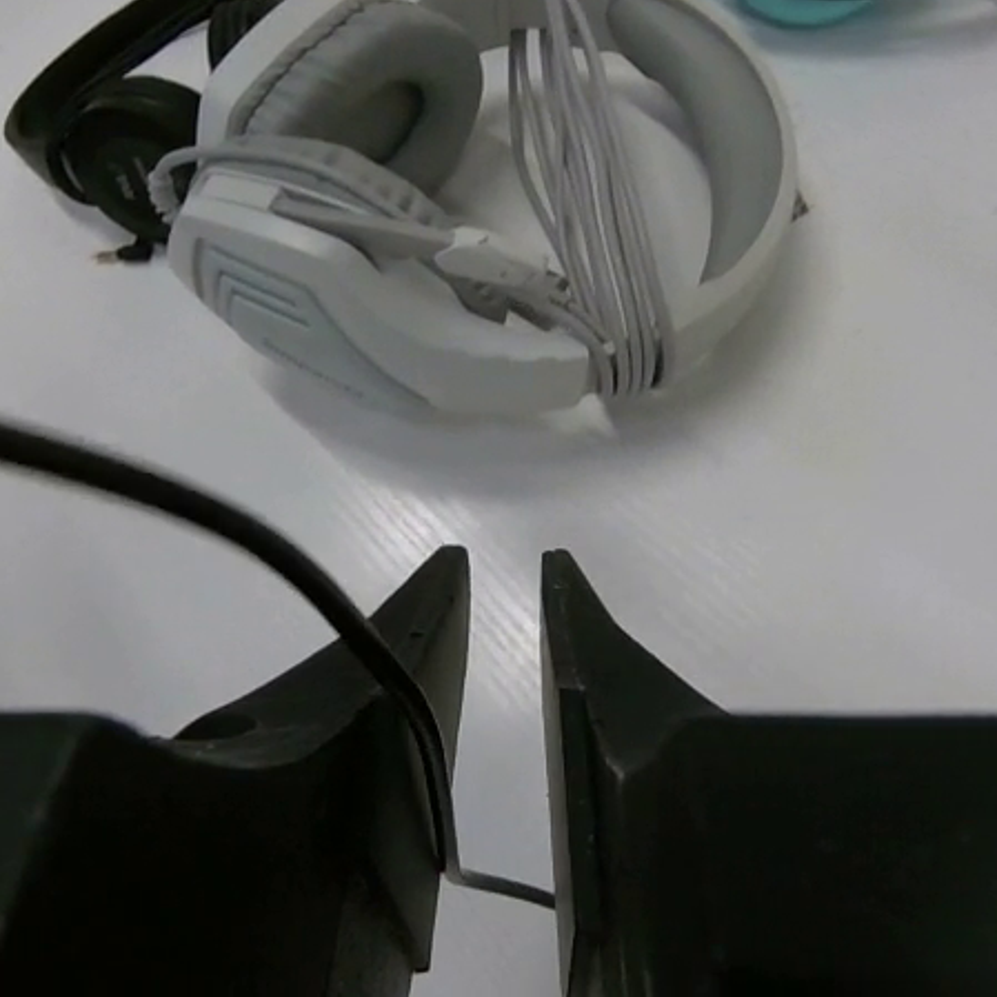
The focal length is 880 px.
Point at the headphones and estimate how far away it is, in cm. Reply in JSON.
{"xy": [309, 232], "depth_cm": 25.2}
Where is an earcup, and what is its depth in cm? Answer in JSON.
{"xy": [138, 118], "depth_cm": 34.2}
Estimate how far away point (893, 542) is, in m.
0.278
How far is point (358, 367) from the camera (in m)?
0.277
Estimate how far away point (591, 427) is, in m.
0.315
